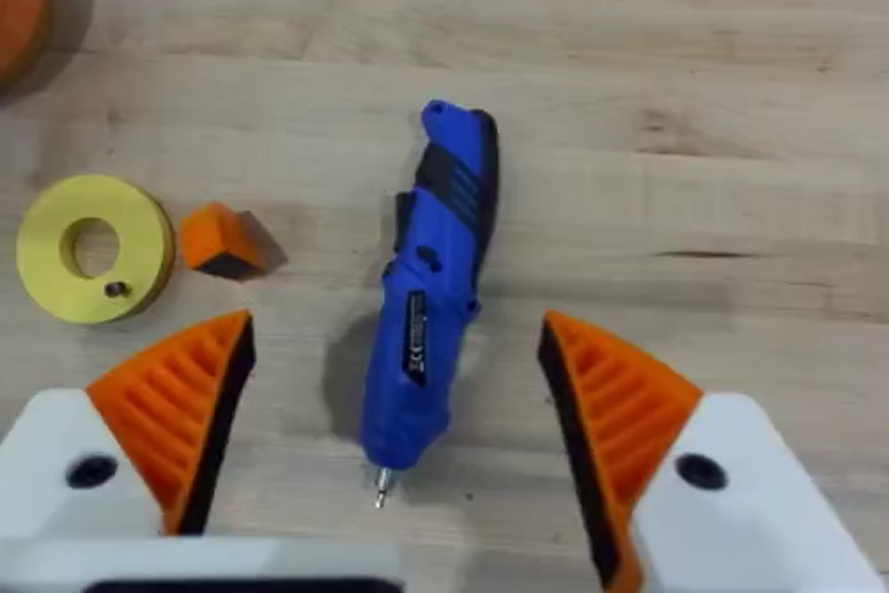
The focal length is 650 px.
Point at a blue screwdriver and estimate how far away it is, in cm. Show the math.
Position in the image: (427, 296)
Opposite edges: (398, 469), (464, 108)
Size in pixels = sqrt((464 - 398)^2 + (469 - 108)^2) = 367 px
Physical size ≈ 20.0 cm
Distance from the camera = focal length * physical size / size in pixels = 650 * 20.0 / 367 = 35.4 cm
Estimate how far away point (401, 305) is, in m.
0.349
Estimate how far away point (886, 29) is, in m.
0.383
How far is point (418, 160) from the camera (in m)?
0.393
